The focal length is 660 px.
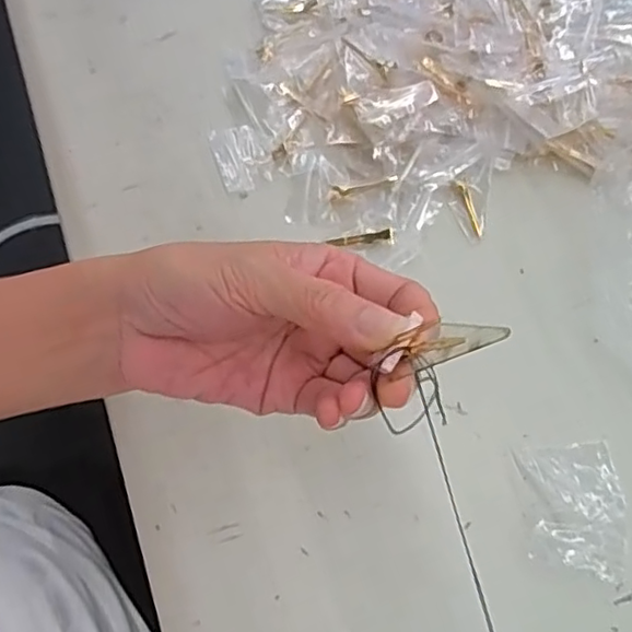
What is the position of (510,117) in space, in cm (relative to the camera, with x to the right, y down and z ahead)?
(12.2, -12.5, 40.6)

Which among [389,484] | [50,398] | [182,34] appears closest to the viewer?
[50,398]

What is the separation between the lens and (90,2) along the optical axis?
51.7 cm

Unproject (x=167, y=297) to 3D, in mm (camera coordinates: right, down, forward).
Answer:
(-55, -7, 254)

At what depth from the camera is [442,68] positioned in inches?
16.52

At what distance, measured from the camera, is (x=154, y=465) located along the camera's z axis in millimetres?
362

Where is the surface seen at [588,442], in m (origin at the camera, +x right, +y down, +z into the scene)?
(0.146, 0.068, 0.345)

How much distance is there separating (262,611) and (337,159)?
268 mm

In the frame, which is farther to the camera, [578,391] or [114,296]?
[578,391]

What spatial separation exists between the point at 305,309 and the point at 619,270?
235mm

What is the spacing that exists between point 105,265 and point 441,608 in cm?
22.2

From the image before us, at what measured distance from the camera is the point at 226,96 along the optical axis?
0.457 metres

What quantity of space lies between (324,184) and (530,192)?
0.130m

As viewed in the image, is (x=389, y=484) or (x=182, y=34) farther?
(x=182, y=34)

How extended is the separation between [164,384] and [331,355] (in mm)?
69

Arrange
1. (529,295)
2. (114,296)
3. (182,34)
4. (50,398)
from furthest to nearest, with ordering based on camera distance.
(182,34) > (529,295) > (50,398) > (114,296)

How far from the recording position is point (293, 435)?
1.183 ft

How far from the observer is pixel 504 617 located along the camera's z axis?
31.4 cm

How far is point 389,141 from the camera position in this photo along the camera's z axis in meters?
0.411

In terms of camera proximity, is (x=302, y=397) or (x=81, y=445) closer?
(x=302, y=397)

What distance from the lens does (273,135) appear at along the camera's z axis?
44.0cm

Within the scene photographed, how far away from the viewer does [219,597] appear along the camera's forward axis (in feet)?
1.095

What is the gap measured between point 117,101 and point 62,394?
0.841 feet
